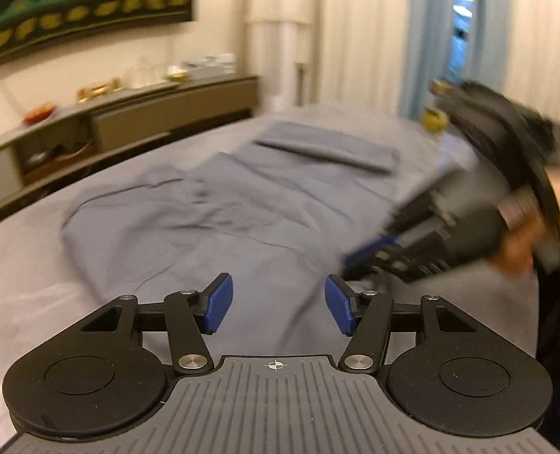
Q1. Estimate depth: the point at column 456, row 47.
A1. 141 centimetres

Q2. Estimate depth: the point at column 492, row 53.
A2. 124 centimetres

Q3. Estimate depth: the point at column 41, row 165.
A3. 108 centimetres

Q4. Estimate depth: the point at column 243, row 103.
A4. 185 centimetres

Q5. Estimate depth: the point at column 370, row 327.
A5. 8 centimetres

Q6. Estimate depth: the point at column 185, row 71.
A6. 164 centimetres

